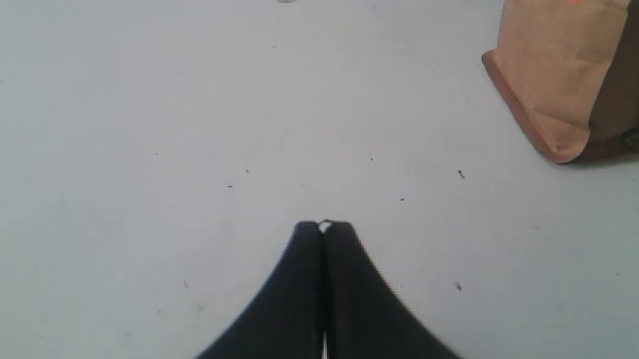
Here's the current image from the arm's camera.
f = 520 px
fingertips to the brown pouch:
224 mm
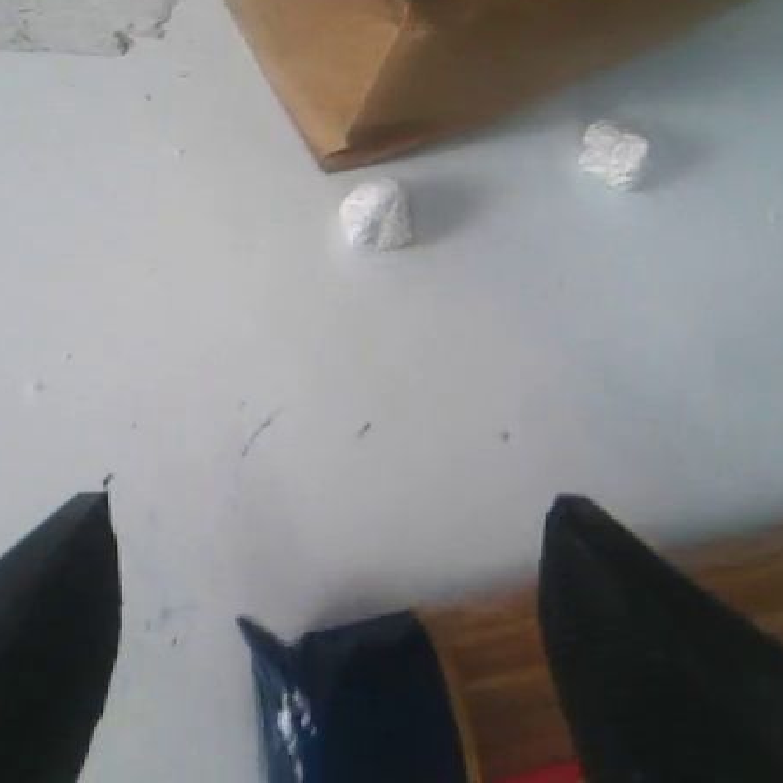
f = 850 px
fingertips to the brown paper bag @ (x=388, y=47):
104 mm
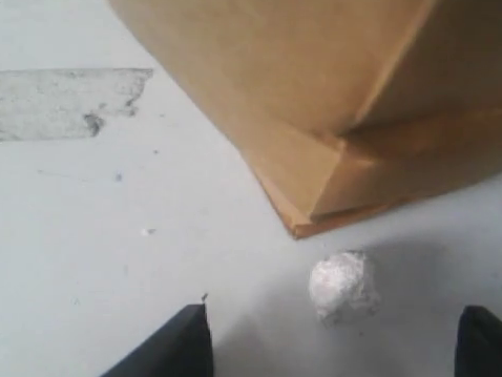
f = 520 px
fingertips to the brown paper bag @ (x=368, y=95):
74 mm
